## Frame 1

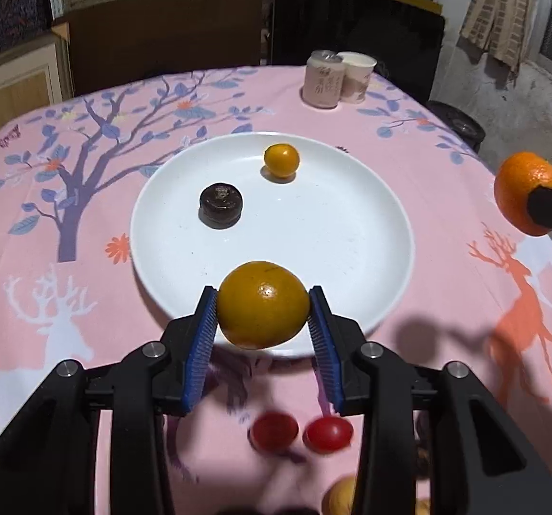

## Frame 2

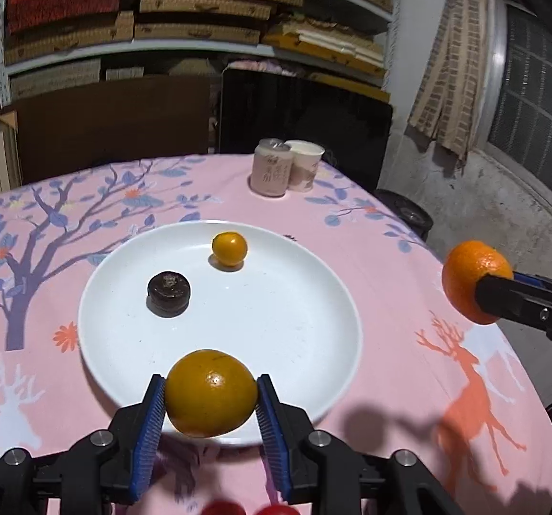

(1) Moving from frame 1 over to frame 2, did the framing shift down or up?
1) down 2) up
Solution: 2
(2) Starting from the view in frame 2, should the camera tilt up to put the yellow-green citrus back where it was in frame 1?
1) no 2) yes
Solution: 1
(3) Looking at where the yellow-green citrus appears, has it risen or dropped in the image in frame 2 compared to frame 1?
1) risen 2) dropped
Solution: 2
